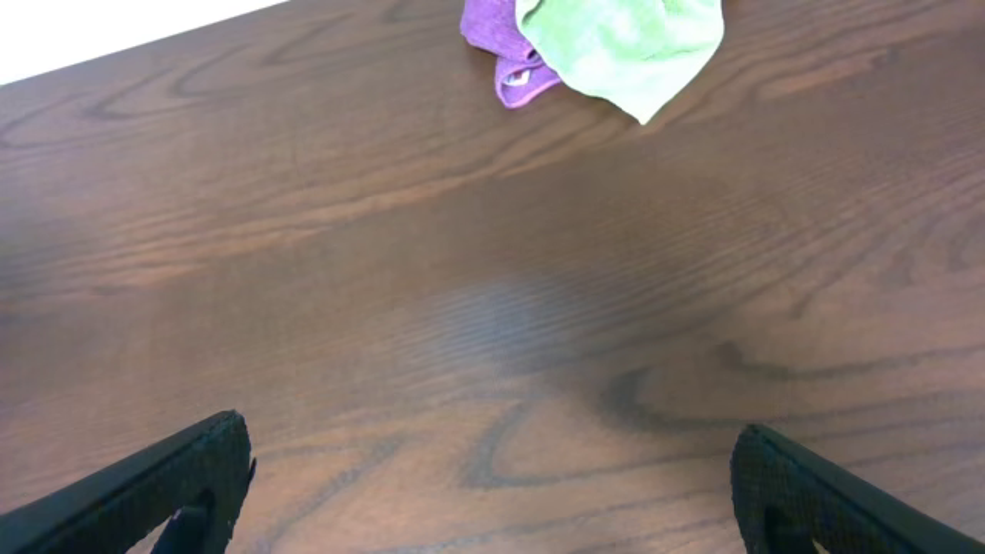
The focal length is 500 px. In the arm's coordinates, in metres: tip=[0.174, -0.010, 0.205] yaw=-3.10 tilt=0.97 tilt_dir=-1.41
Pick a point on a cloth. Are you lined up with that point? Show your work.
Cloth: pixel (627, 48)
Spot straight below the gripper: (553, 528)
Gap right in the image: about 0.084 m
Gap up in the image: about 0.359 m
Image right, in the arm's axes = (cos(yaw), sin(yaw)) = (cos(-3.10), sin(-3.10)) = (-0.999, -0.042)
Image up, in the arm's axes = (-sin(yaw), cos(yaw)) = (0.042, -0.999)
Move = gap right * image right + gap up * image up = 0.084 * (-0.999, -0.042) + 0.359 * (0.042, -0.999) = (-0.069, -0.362) m
New position = tip + move = (0.174, -0.010) + (-0.069, -0.362) = (0.105, -0.372) m
Distance to move = sqrt((-0.069)^2 + (-0.362)^2) = 0.369 m
Lined up (within 0.02 m)? 0.369 >= 0.02, so no
